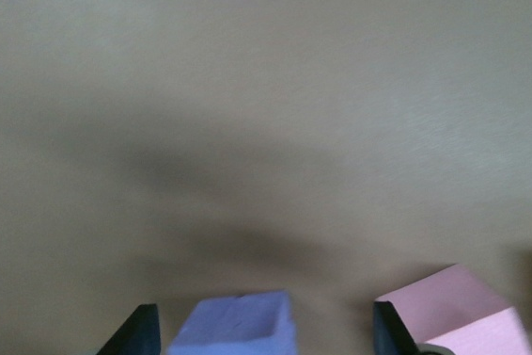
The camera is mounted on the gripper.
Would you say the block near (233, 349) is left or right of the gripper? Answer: left
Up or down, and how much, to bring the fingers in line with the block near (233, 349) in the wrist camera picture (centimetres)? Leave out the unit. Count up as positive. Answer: -3.0
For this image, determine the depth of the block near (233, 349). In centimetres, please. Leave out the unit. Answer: 18.2
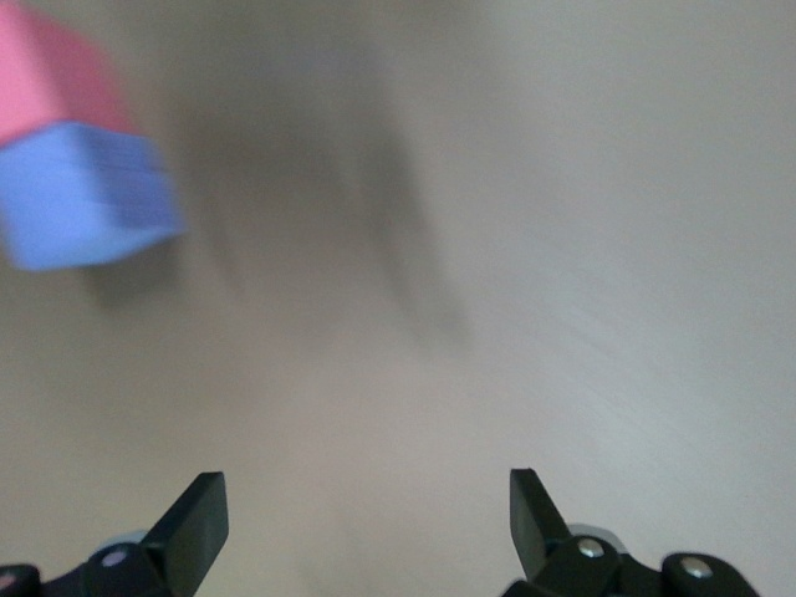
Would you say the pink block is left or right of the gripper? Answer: left
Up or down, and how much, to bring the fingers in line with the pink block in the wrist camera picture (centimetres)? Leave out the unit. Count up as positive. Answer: 16.6
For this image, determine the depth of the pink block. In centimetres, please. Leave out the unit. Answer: 25.2
